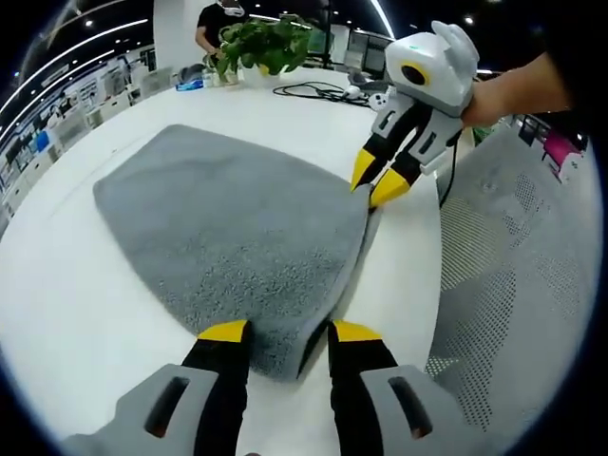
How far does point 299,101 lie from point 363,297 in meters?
0.509

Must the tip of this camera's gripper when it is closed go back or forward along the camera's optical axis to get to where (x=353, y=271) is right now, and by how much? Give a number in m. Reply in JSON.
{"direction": "forward", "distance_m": 0.037}

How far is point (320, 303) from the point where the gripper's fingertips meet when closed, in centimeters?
2.1

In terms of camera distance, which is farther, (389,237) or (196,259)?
(389,237)

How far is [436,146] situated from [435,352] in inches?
7.18

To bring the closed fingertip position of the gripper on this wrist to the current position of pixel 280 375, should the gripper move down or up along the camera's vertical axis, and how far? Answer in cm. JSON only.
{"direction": "down", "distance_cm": 4.1}

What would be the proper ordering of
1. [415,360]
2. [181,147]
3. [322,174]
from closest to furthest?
[415,360] → [322,174] → [181,147]

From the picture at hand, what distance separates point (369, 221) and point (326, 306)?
0.103 m

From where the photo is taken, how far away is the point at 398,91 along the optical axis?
0.161 meters

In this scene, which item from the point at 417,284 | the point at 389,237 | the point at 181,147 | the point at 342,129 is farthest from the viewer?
the point at 342,129

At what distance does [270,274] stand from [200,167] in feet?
0.544

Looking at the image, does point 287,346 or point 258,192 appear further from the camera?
point 258,192

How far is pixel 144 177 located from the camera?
211 mm

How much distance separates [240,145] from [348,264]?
8.20 inches

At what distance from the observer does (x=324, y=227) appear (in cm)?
17.6

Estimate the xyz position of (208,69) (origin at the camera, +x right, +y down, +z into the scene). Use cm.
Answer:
(-33.0, -60.3, 51.5)

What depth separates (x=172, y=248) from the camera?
15.3 centimetres

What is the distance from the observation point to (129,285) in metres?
0.129

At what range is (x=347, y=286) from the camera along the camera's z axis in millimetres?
152

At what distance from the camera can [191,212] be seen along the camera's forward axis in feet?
0.586

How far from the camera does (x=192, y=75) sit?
570 mm

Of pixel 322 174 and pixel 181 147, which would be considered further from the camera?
pixel 181 147

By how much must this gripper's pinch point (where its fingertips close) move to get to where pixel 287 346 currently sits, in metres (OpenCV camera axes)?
(-0.004, 0.023, -0.010)

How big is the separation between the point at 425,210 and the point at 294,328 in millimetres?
214

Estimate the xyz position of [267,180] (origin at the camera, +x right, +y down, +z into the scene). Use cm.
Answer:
(-3.2, -5.4, 20.9)

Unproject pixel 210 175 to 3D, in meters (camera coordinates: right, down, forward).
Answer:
(-0.100, -0.065, 0.213)

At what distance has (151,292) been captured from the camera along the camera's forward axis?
12.9 centimetres
